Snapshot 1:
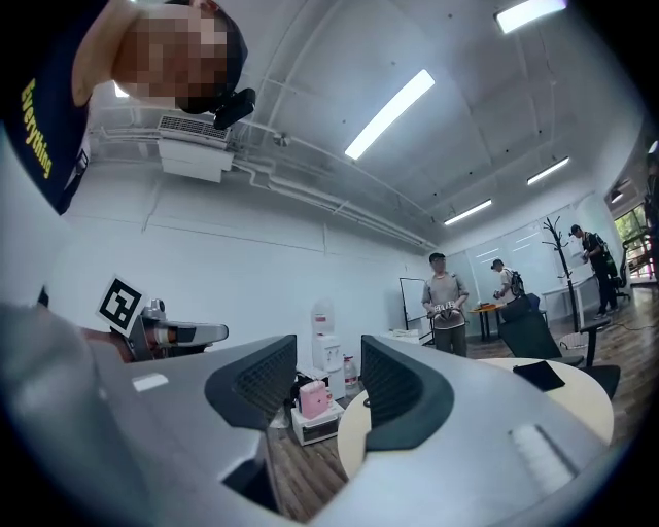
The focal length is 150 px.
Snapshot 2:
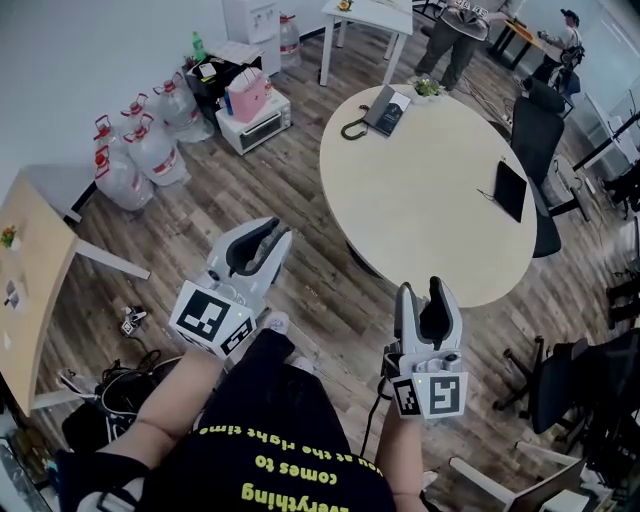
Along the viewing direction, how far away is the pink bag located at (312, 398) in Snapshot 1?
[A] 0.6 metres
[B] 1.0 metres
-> B
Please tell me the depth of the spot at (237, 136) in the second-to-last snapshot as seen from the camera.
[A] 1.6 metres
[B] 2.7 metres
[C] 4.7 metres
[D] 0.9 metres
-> A
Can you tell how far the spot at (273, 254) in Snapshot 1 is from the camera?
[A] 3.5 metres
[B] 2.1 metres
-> B
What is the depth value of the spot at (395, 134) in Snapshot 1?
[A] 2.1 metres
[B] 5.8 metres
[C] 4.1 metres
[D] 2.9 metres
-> A
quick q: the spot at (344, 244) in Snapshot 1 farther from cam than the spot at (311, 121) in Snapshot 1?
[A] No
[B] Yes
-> B
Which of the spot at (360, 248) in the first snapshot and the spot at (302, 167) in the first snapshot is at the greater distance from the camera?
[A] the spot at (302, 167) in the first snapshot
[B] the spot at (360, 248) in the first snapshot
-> B
